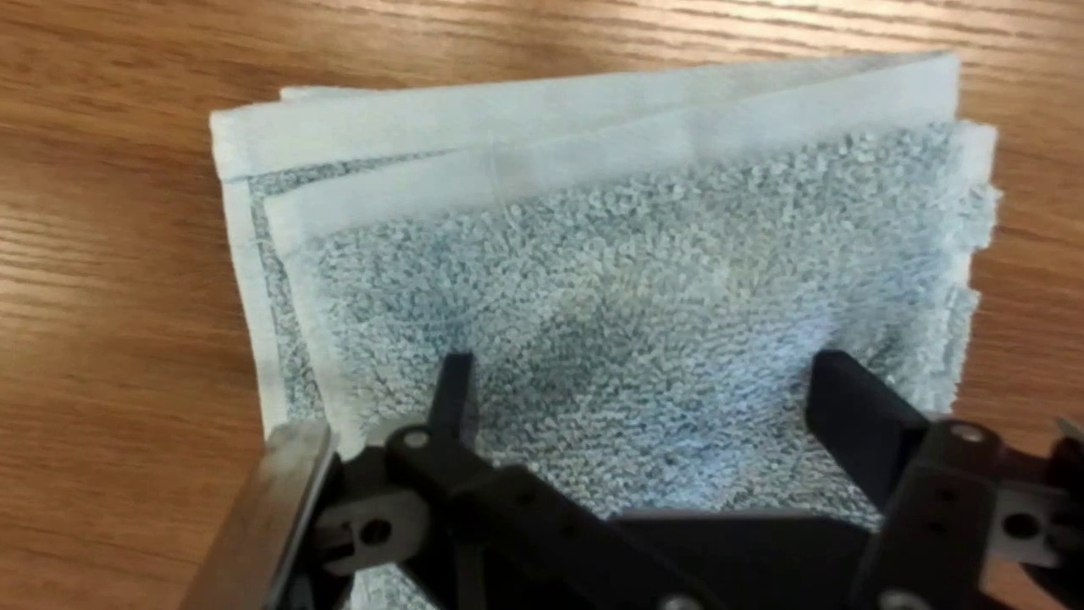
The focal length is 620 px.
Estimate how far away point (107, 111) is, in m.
0.158
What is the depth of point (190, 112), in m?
0.158
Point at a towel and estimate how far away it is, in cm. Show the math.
Pixel: (610, 263)
Opposite edges: (248, 325), (969, 285)
Span in the image = √((969 - 248)² + (325 - 285)²) = 722 px
Actual span ≈ 18.9 cm
Distance from the camera = focal length × actual span / span in the image = 620 × 18.9 / 722 = 16.2 cm
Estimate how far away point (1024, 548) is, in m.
0.110
